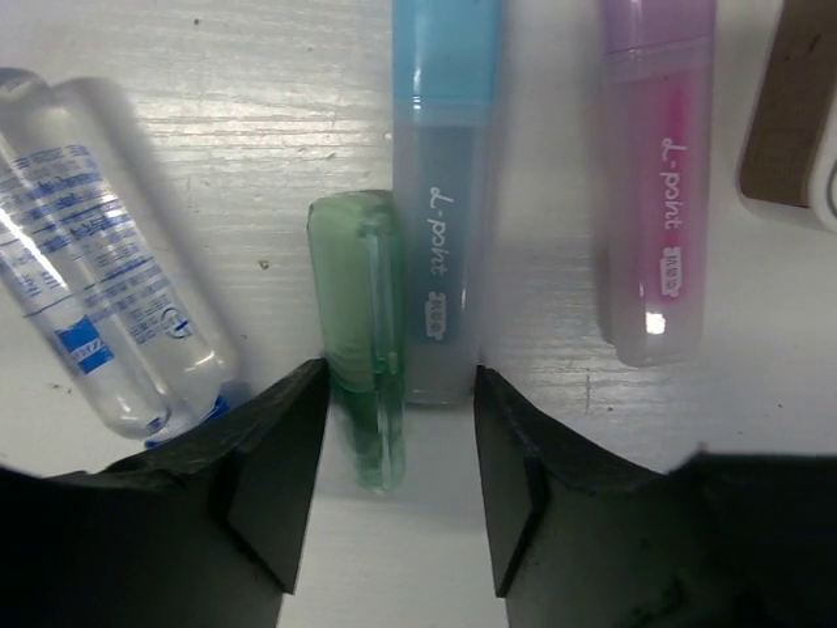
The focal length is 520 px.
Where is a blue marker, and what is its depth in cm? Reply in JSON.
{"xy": [446, 39], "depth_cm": 10.7}
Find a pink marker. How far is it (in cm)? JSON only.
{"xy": [658, 39], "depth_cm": 10.7}
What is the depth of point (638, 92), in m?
0.11
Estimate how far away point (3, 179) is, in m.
0.11
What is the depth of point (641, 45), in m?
0.11
